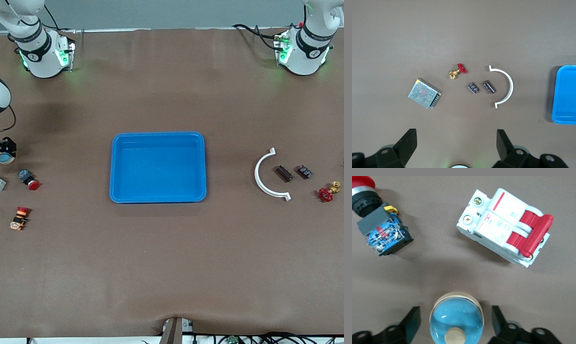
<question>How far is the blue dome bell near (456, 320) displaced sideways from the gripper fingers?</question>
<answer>2mm right</answer>
